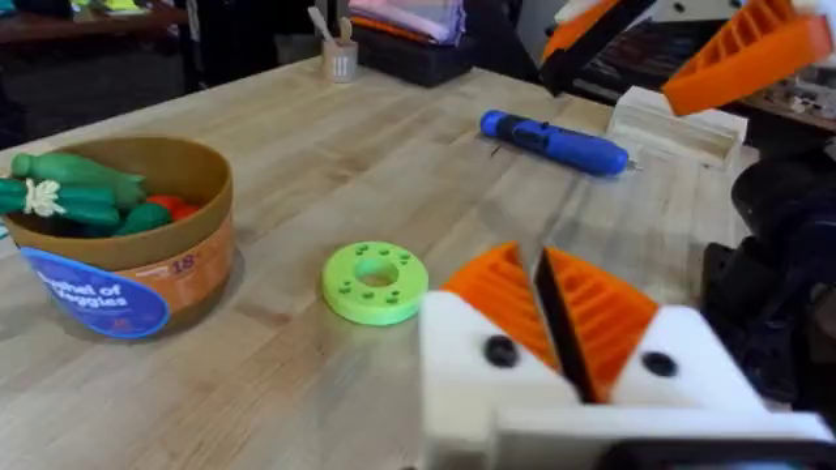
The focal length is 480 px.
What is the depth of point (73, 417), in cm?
28.9
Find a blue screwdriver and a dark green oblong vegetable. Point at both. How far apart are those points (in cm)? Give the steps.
Blue screwdriver: pixel (555, 141), depth ~ 65.8 cm
Dark green oblong vegetable: pixel (79, 206), depth ~ 30.0 cm
Gap across the image ~ 42.3 cm
Depth gap = 65.8 - 30.0 = 35.8 cm
Total distance = sqrt(gap across the image**2 + depth gap**2) = sqrt(42.3**2 + 35.8**2) = 55.4 cm
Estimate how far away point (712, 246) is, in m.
0.522
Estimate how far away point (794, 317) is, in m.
0.389
